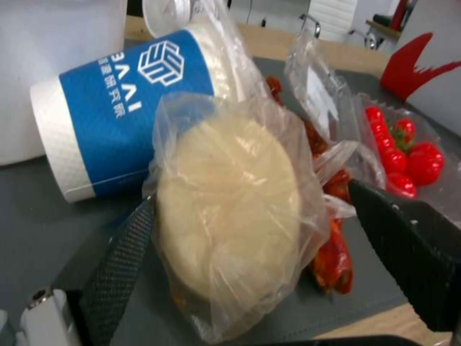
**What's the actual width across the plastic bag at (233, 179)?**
8.3cm

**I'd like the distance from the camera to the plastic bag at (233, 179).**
11.4cm

